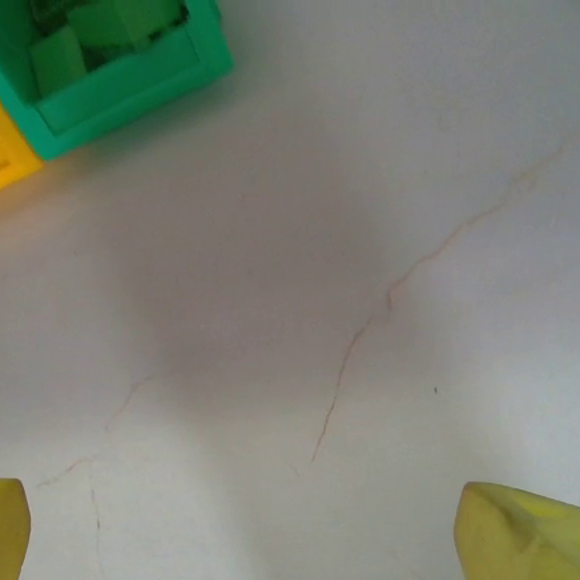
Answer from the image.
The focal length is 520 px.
1. By how much, and which way, is the green bin at (132, 95) off to the side of the gripper?
Left by 5.8 cm
2. How far is the green bin at (132, 95) in front of your fingers, counting only the direction they point?
23.0 cm
3. The green bin at (132, 95) - up or down from the gripper's centerline in the wrist image?
Up
